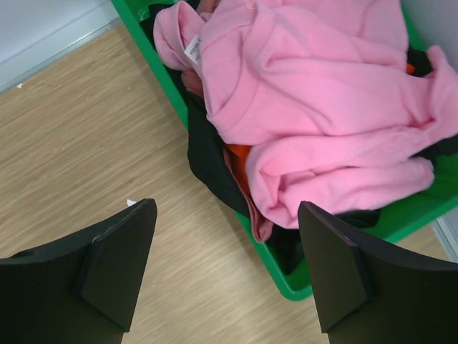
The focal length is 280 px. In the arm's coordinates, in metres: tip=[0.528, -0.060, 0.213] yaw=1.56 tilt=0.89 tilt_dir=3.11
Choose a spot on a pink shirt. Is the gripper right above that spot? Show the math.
Pink shirt: pixel (315, 107)
Where the gripper would land: (223, 193)
Offset right in the image ~ 0.076 m
Offset up in the image ~ 0.074 m
Image right, in the arm's axes = (cos(yaw), sin(yaw)) = (cos(1.56), sin(1.56)) = (0.011, 1.000)
Image up, in the arm's axes = (-sin(yaw), cos(yaw)) = (-1.000, 0.011)
Move = offset right * image right + offset up * image up = 0.076 * (0.011, 1.000) + 0.074 * (-1.000, 0.011) = (-0.073, 0.077) m
Goal = tip + move = (0.528, -0.060) + (-0.073, 0.077) = (0.455, 0.017) m
Length of the move = sqrt((-0.073)**2 + 0.077**2) = 0.106 m
Lined up (within 0.02 m)? 0.106 >= 0.02, so no
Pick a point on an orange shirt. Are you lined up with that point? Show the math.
Orange shirt: pixel (240, 153)
Where the gripper would land: (223, 193)
Offset right in the image ~ 0.016 m
Offset up in the image ~ 0.037 m
Image right, in the arm's axes = (cos(yaw), sin(yaw)) = (cos(1.56), sin(1.56)) = (0.011, 1.000)
Image up, in the arm's axes = (-sin(yaw), cos(yaw)) = (-1.000, 0.011)
Move = offset right * image right + offset up * image up = 0.016 * (0.011, 1.000) + 0.037 * (-1.000, 0.011) = (-0.037, 0.016) m
Goal = tip + move = (0.528, -0.060) + (-0.037, 0.016) = (0.491, -0.044) m
Length of the move = sqrt((-0.037)**2 + 0.016**2) = 0.040 m
Lined up (within 0.02 m)? 0.040 >= 0.02, so no
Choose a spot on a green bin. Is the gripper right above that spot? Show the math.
Green bin: pixel (164, 80)
Where the gripper would land: (223, 193)
Offset right in the image ~ -0.056 m
Offset up in the image ~ 0.104 m
Image right, in the arm's axes = (cos(yaw), sin(yaw)) = (cos(1.56), sin(1.56)) = (0.011, 1.000)
Image up, in the arm's axes = (-sin(yaw), cos(yaw)) = (-1.000, 0.011)
Move = offset right * image right + offset up * image up = -0.056 * (0.011, 1.000) + 0.104 * (-1.000, 0.011) = (-0.105, -0.055) m
Goal = tip + move = (0.528, -0.060) + (-0.105, -0.055) = (0.423, -0.115) m
Length of the move = sqrt((-0.105)**2 + (-0.055)**2) = 0.119 m
Lined up (within 0.02 m)? 0.119 >= 0.02, so no
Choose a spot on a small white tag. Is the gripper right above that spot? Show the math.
Small white tag: pixel (192, 49)
Where the gripper would land: (223, 193)
Offset right in the image ~ -0.029 m
Offset up in the image ~ 0.128 m
Image right, in the arm's axes = (cos(yaw), sin(yaw)) = (cos(1.56), sin(1.56)) = (0.011, 1.000)
Image up, in the arm's axes = (-sin(yaw), cos(yaw)) = (-1.000, 0.011)
Move = offset right * image right + offset up * image up = -0.029 * (0.011, 1.000) + 0.128 * (-1.000, 0.011) = (-0.128, -0.028) m
Goal = tip + move = (0.528, -0.060) + (-0.128, -0.028) = (0.400, -0.088) m
Length of the move = sqrt((-0.128)**2 + (-0.028)**2) = 0.131 m
Lined up (within 0.02 m)? 0.131 >= 0.02, so no
